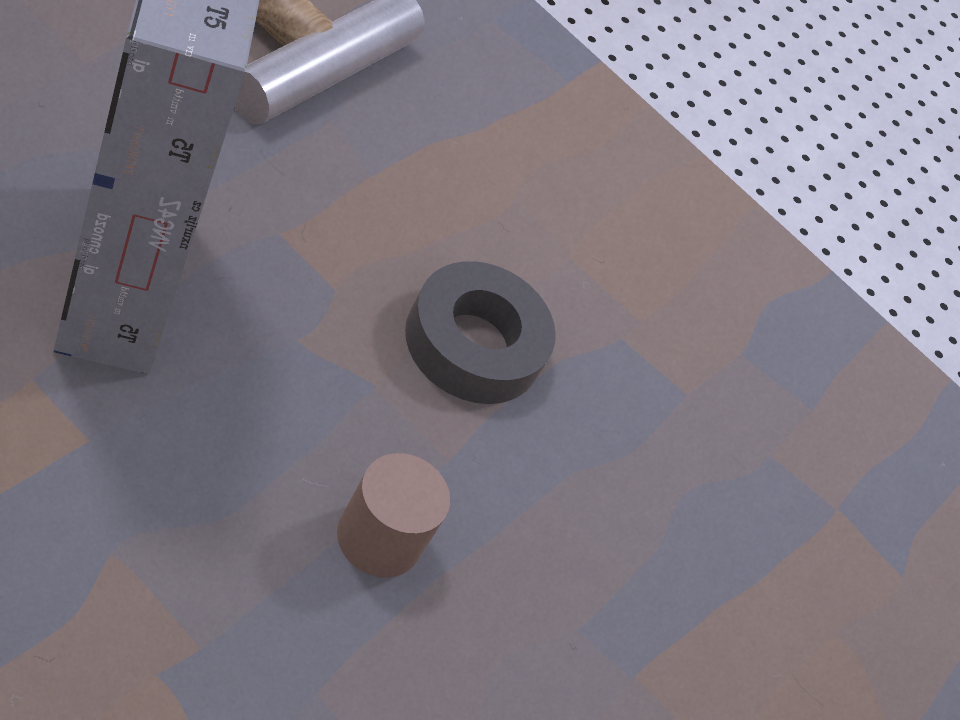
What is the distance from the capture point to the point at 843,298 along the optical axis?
83.4cm

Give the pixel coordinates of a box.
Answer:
(153, 175)

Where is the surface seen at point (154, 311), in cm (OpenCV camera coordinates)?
(-12.6, -1.9, 63.4)

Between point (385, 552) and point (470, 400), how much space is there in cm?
10.3

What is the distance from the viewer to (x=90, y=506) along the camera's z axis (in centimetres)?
62.6

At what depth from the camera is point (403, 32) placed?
31.80 inches

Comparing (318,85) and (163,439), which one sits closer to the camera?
(163,439)

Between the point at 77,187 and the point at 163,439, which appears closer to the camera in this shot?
the point at 163,439

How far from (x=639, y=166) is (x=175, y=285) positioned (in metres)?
0.302

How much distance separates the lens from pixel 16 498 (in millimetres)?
617

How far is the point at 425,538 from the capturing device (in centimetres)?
63.2

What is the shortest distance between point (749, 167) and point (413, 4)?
1.145m

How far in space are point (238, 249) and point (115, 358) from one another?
8.8 centimetres

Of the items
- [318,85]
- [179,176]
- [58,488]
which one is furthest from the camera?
[318,85]

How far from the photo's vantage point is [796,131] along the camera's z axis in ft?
6.463

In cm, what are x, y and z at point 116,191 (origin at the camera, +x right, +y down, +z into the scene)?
(-12.9, -6.0, 58.1)

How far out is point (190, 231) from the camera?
0.596m

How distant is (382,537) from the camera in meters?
0.628
